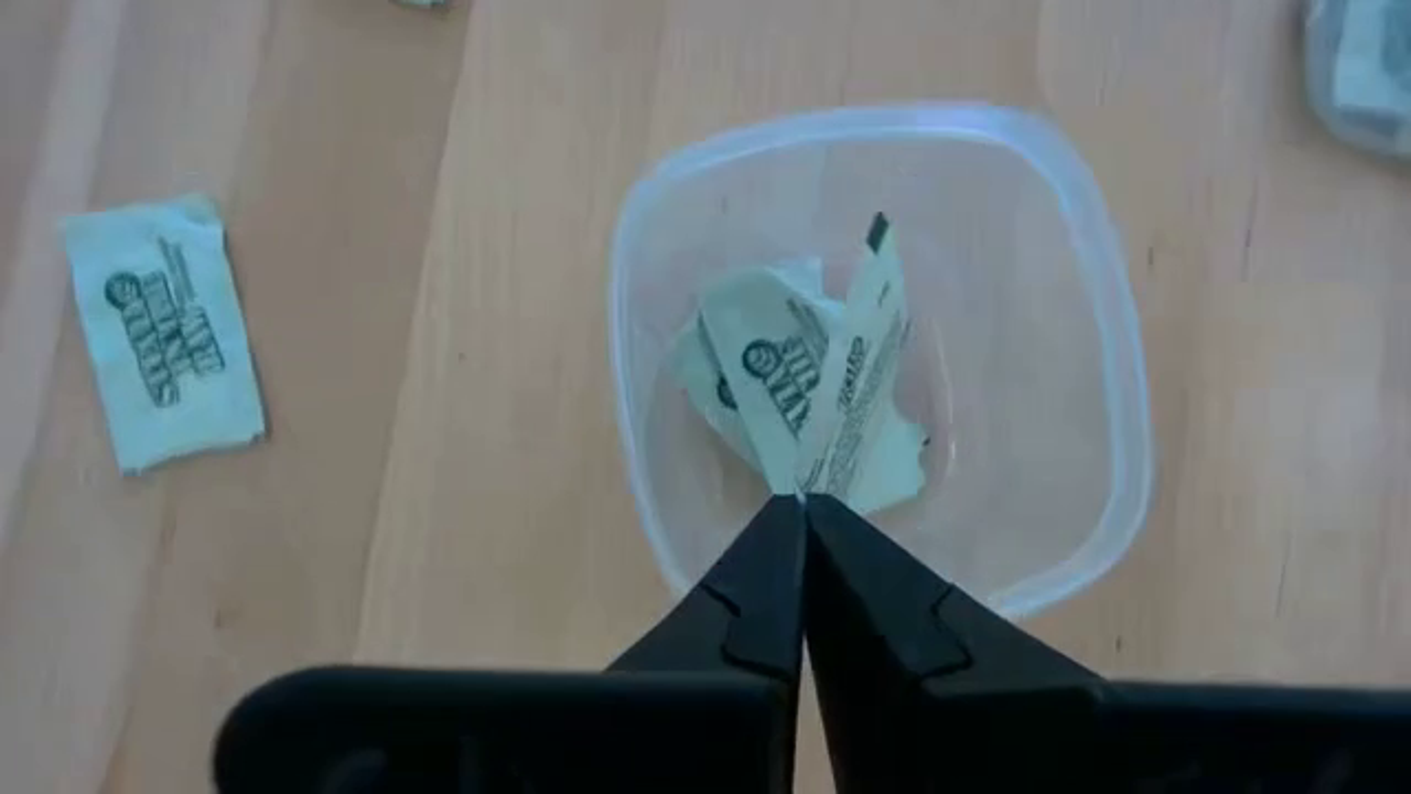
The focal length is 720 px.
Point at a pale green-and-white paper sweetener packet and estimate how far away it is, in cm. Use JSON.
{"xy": [155, 285], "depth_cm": 16.4}
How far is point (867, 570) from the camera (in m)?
0.078
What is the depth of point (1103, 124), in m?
0.178
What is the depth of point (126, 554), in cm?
15.9
